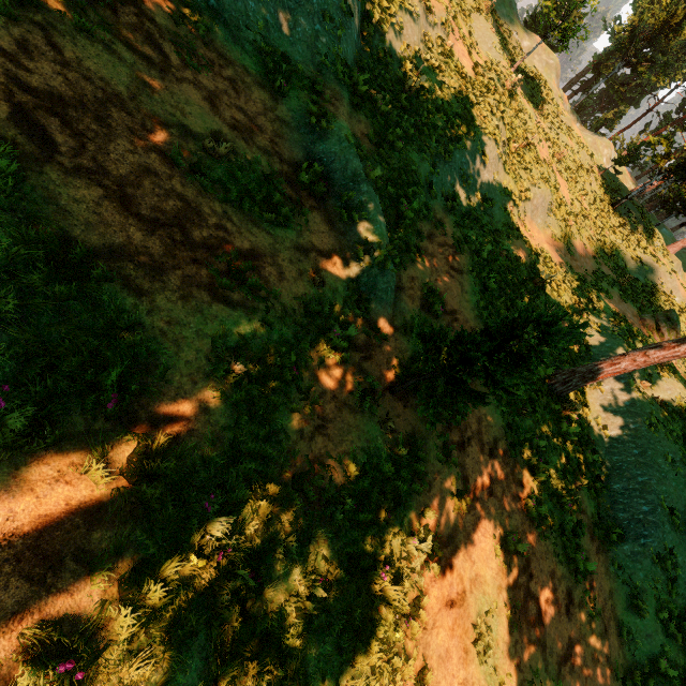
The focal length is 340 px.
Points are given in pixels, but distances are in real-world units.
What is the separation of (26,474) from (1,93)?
422 centimetres

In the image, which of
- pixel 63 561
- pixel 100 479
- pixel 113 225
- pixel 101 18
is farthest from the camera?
pixel 101 18

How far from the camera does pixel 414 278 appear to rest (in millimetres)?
9719

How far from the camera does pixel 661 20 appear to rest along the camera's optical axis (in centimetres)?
3222

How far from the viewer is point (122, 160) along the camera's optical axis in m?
4.70

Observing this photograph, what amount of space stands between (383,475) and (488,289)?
828 centimetres

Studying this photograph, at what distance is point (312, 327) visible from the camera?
6344 mm

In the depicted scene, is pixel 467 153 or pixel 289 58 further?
pixel 467 153

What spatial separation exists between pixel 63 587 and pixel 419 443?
5.93 meters

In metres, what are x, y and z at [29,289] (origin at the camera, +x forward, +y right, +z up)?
(3.38, -3.09, 0.52)

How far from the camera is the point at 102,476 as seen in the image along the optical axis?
3.44 metres

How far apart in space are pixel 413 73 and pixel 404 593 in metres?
15.5

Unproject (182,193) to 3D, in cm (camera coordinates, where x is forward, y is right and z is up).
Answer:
(525, -245, 229)

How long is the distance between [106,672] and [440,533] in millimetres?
5583

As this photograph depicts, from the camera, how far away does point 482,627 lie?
22.0ft

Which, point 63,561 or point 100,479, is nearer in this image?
point 63,561

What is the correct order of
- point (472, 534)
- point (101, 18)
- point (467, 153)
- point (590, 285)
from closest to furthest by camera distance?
point (101, 18) → point (472, 534) → point (467, 153) → point (590, 285)

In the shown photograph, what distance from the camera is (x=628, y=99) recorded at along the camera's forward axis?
6072 centimetres

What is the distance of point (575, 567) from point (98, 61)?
1473 cm

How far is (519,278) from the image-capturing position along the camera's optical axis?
44.1ft

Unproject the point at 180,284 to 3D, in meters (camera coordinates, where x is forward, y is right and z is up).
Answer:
(4.73, -2.24, 0.81)

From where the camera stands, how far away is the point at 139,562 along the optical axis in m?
3.40

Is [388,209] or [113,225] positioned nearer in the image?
[113,225]
